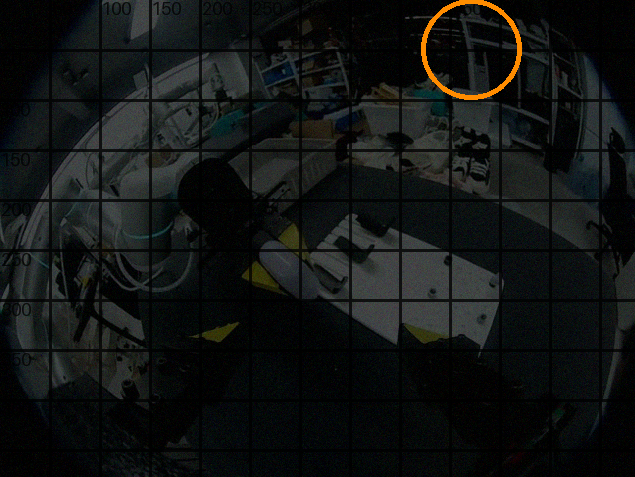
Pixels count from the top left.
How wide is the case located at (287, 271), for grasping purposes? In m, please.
0.023 m.

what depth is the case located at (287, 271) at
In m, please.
0.143 m.

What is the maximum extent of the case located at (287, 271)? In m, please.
0.056 m.

